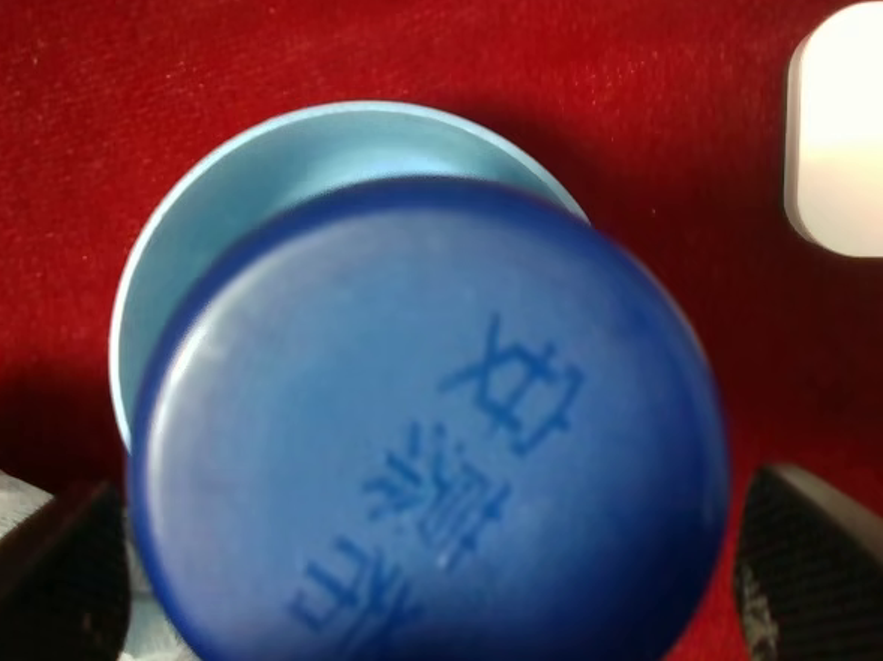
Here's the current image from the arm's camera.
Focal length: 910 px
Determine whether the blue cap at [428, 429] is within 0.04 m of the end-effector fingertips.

No.

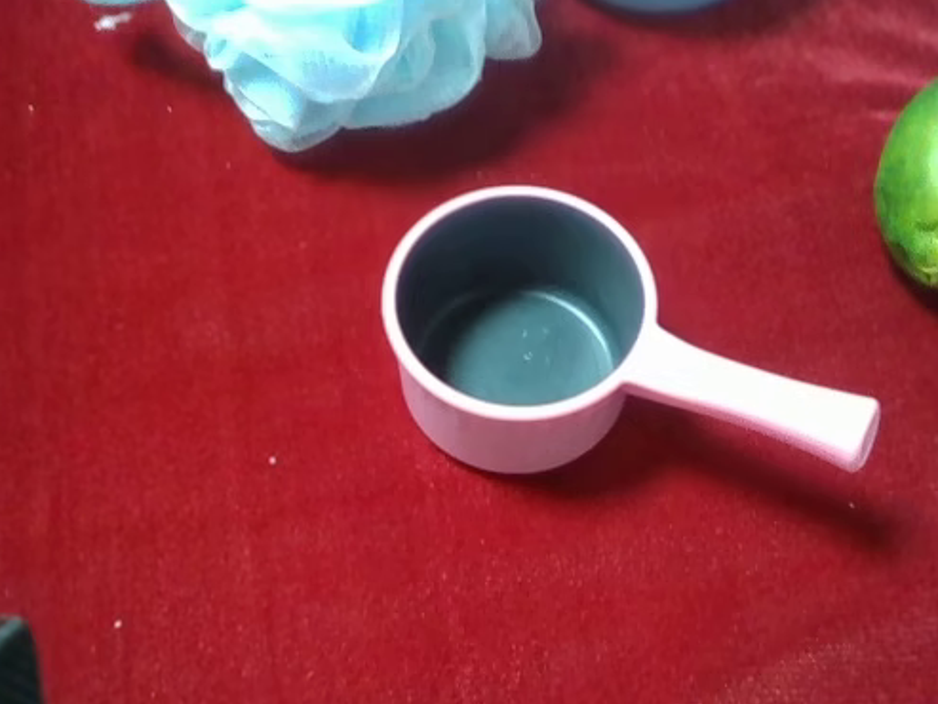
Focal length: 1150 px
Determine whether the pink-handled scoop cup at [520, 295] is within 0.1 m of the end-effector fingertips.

No.

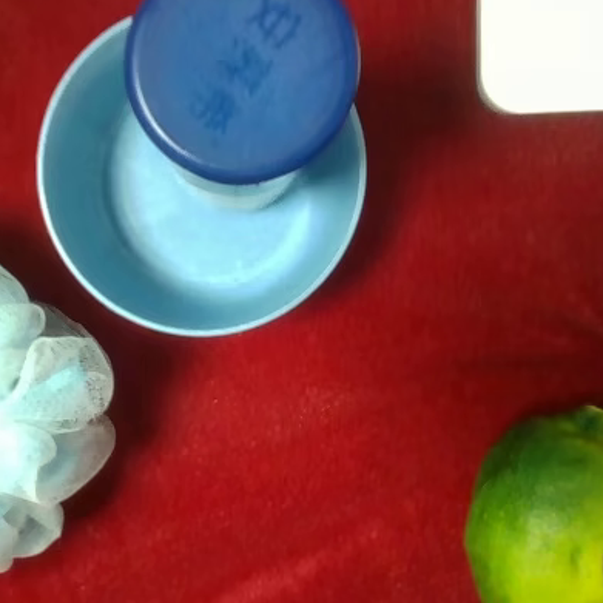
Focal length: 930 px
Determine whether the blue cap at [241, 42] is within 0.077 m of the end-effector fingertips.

No.

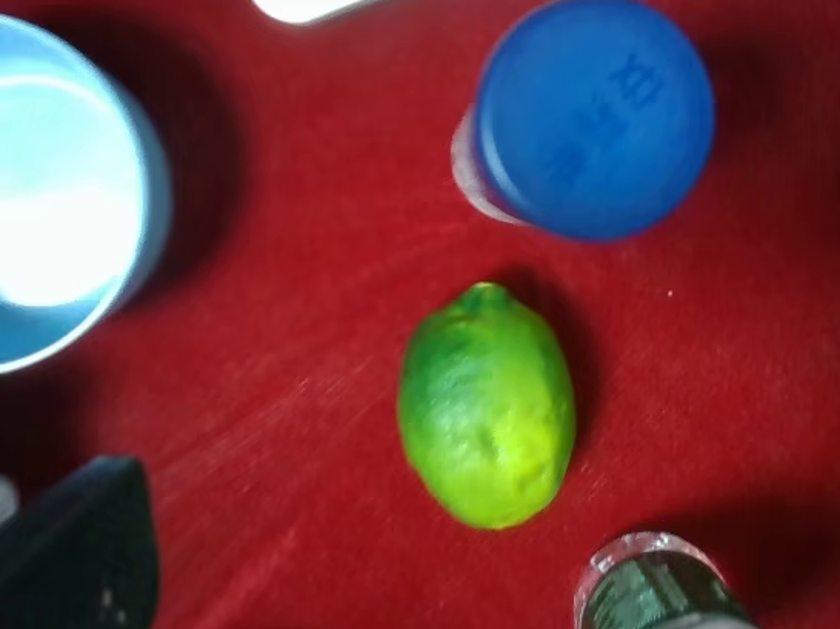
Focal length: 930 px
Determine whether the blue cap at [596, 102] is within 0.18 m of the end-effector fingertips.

Yes.

